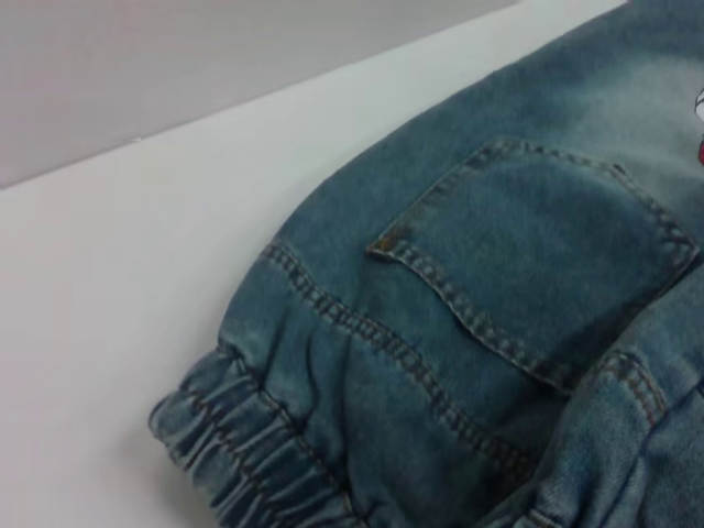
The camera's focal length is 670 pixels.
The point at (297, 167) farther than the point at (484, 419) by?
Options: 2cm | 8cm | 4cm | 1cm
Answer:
8cm
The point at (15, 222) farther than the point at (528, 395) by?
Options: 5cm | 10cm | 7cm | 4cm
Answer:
5cm
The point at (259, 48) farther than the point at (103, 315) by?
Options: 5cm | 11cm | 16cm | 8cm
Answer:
8cm
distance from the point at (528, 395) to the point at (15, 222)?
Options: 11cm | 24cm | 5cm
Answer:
24cm
